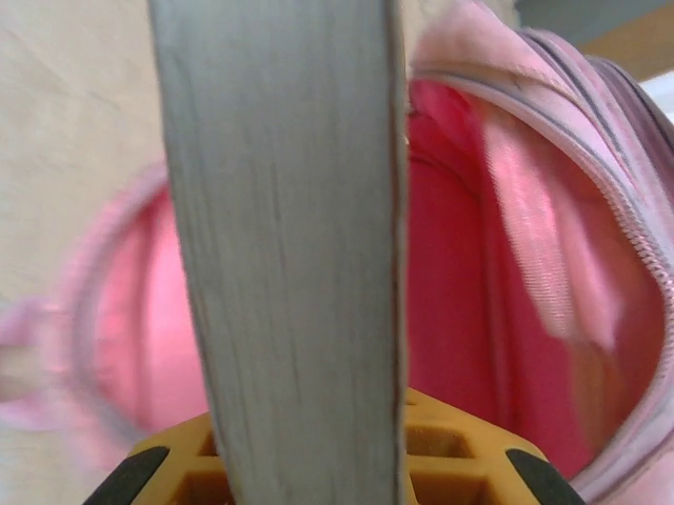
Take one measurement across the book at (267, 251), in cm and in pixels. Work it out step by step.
Actual size ~ 2.6 cm
Opposite edges: (182, 253), (403, 250)
Size in the image = sqrt((403 - 182)**2 + (253 - 250)**2) = 221 px
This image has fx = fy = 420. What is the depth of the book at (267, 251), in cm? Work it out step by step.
Depth = focal length * actual size / size in the image = 420 * 2.6 / 221 = 4.9 cm
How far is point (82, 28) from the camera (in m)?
0.24
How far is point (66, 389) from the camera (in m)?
0.21
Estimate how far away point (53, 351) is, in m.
0.21
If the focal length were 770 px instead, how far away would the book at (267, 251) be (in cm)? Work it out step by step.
Depth = focal length * actual size / size in the image = 770 * 2.6 / 221 = 9.1 cm
